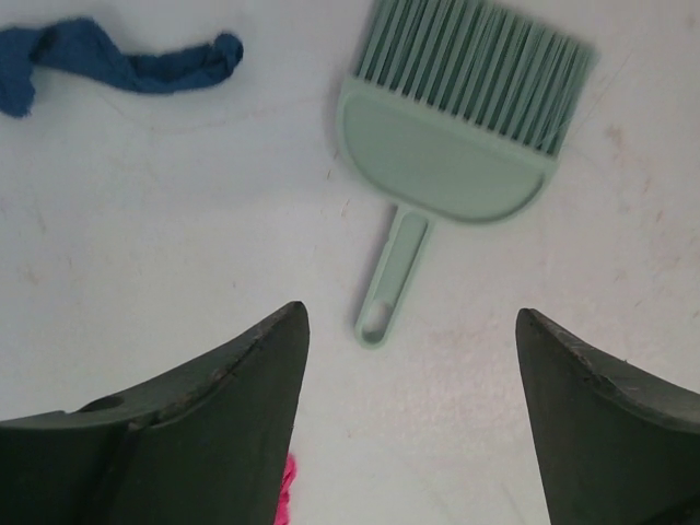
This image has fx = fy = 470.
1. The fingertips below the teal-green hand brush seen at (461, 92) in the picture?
Yes.
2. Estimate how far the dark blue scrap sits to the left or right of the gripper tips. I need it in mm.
164 mm left.
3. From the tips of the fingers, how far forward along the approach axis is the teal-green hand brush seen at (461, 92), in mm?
149 mm in the pointing direction.
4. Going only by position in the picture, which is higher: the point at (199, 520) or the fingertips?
In the picture, the fingertips appear higher than the point at (199, 520).
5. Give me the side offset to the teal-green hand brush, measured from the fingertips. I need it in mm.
I'd say 27 mm right.
